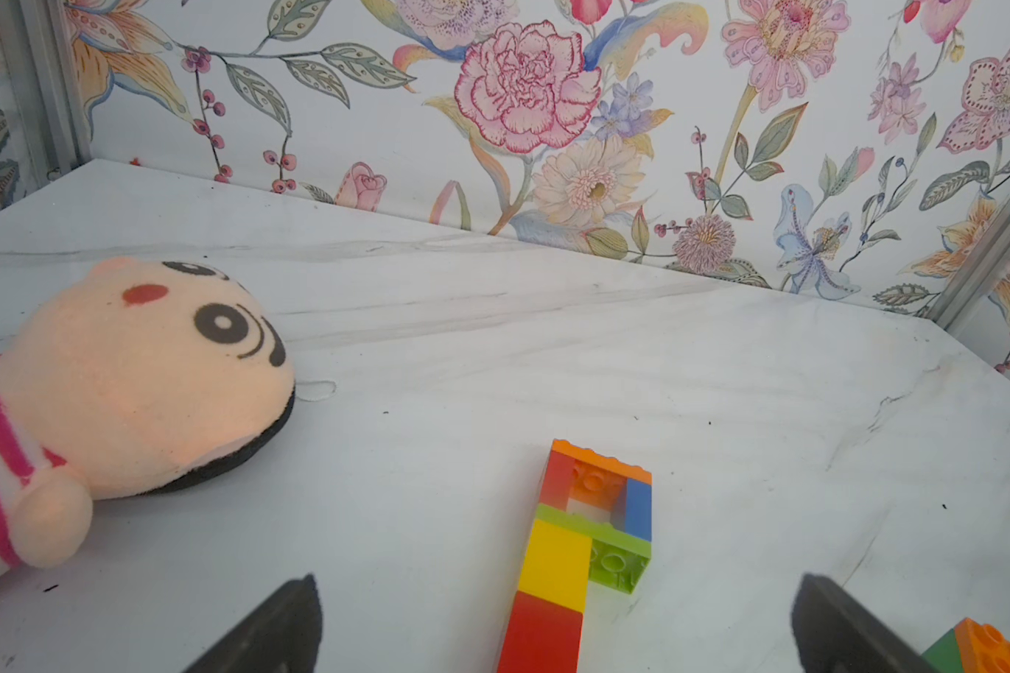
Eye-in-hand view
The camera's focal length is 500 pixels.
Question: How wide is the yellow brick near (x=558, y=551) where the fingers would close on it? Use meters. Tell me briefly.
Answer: 0.031m or so.

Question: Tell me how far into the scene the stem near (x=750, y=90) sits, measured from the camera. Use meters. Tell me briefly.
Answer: Around 0.598m.

